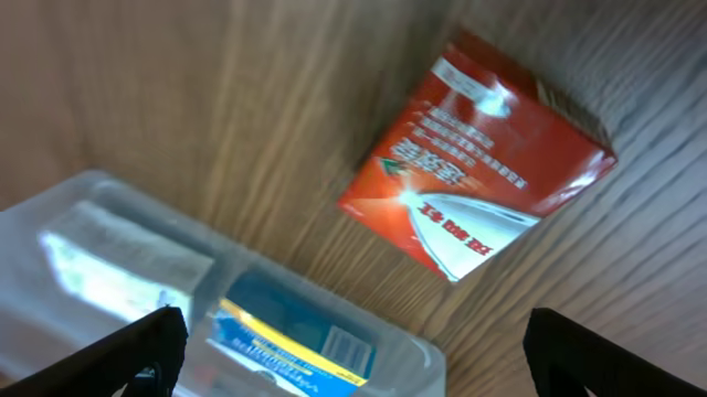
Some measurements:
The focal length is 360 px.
**Question:** Guess how far the spot at pixel <29, 25> is from the lens. Round it. Tell me briefly.
**Answer:** The camera is 0.20 m from the spot at pixel <29, 25>.

**Question:** How far is the spot at pixel <171, 108> located from the spot at pixel <139, 352>? Round it. Tell me briefly.
**Answer:** I'd say 0.16 m.

**Question:** What's farther from the viewpoint: the spot at pixel <348, 362> or the spot at pixel <85, 60>? Tell me briefly.
**Answer:** The spot at pixel <348, 362> is further away.

**Question:** From the camera's viewpoint, is the spot at pixel <139, 352> closer in than the spot at pixel <542, 85>? Reply YES or NO.
**Answer:** YES

**Question:** What distance separates the spot at pixel <171, 108> from the camera? Round it. Tell me briefly.
**Answer:** About 0.20 m.

**Question:** What's the depth of the spot at pixel <286, 168> in this frame? Round it. Tell me briefly.
**Answer:** 0.20 m or so.

